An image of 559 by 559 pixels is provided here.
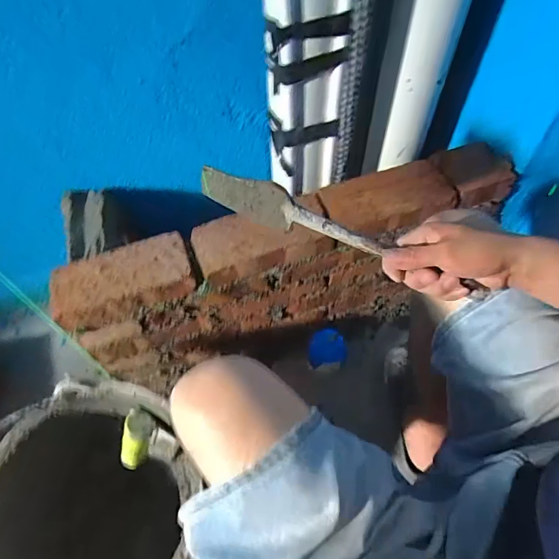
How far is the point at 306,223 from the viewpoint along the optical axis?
17.88 inches

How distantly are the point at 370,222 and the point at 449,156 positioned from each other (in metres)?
0.225

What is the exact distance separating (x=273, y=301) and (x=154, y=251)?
242 millimetres

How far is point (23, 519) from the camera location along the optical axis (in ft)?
2.032

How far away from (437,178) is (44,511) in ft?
2.856

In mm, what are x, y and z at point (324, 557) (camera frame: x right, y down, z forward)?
(34, 215, 312)

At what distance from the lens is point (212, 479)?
36.6cm

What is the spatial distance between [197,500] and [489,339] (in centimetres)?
36.2

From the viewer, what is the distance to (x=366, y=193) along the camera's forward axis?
0.696 meters

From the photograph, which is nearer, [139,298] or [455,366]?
[455,366]

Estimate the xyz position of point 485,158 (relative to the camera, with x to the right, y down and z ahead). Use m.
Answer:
(0.404, -0.239, 0.813)

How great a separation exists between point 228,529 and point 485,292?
1.124 ft

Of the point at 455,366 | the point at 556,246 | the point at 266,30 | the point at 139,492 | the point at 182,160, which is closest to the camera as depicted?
the point at 556,246

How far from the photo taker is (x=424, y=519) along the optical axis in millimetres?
374

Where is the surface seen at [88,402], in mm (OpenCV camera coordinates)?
(-309, 197, 638)

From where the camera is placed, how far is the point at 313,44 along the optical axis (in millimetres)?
545

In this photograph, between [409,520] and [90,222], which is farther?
[90,222]

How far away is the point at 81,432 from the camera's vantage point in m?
0.685

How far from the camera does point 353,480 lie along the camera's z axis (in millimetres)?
350

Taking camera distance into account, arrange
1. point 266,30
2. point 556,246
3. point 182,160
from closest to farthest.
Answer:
point 556,246 < point 266,30 < point 182,160

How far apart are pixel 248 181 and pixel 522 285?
30.6 centimetres

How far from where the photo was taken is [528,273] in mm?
416

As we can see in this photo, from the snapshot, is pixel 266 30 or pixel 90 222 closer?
pixel 266 30
